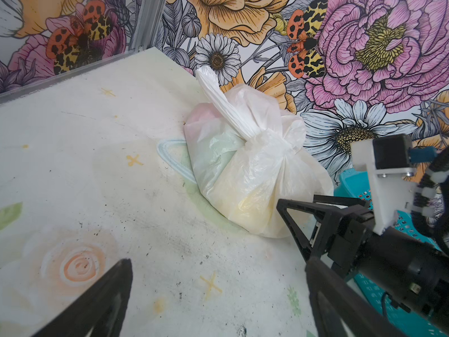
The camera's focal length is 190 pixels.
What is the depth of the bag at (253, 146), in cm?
28.8
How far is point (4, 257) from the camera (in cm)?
15.7
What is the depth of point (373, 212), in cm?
20.7
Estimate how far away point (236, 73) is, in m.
0.527
